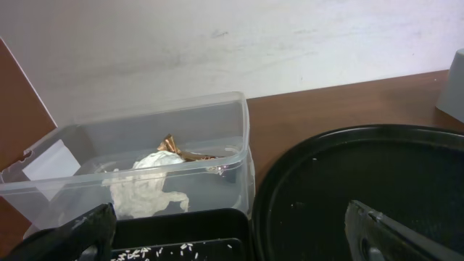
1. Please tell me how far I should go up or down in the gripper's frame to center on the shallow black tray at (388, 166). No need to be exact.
Down by 12 cm.
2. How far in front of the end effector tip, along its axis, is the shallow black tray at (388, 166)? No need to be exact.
Around 20 cm.
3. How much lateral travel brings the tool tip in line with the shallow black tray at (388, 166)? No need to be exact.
Right by 22 cm.
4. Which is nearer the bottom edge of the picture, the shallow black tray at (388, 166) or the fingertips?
The fingertips.
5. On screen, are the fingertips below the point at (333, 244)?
No.
